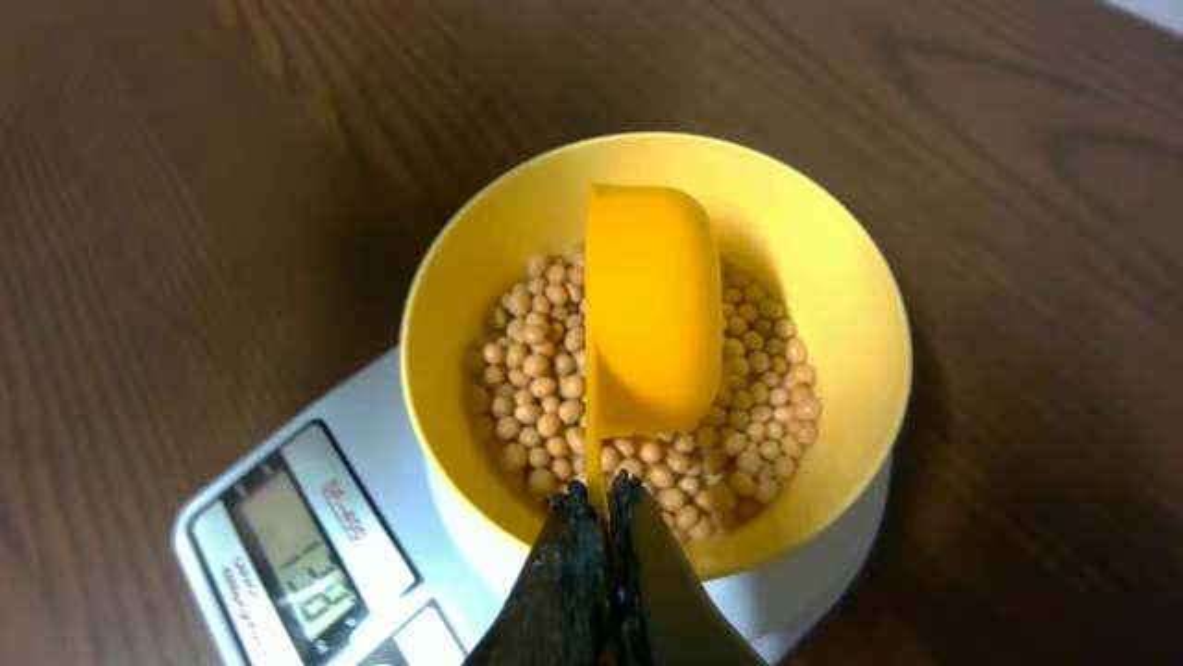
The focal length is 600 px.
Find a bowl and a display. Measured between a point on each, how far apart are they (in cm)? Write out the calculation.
Bowl: at (790, 234), depth ≈ 16.1 cm
Display: at (318, 600), depth ≈ 17.8 cm
Offset across the image ≈ 17.2 cm
Depth offset = 17.8 − 16.1 = 1.7 cm
Distance = √(offset across the image² + depth offset²) = √(17.2² + 1.7²) = 17.3 cm
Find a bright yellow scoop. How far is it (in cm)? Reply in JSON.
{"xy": [655, 311], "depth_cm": 11.6}
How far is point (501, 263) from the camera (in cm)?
17.2
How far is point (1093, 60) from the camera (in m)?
0.288
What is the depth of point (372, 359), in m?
0.236
